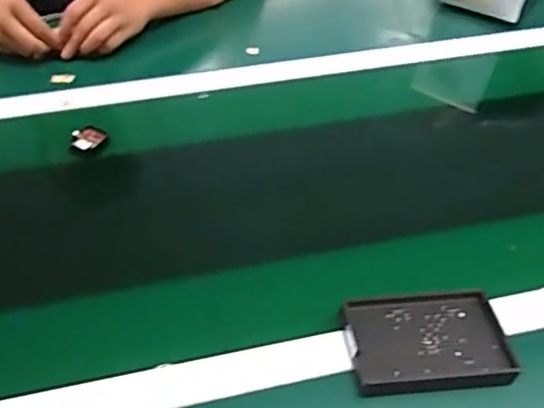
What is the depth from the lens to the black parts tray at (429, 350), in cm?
52.4
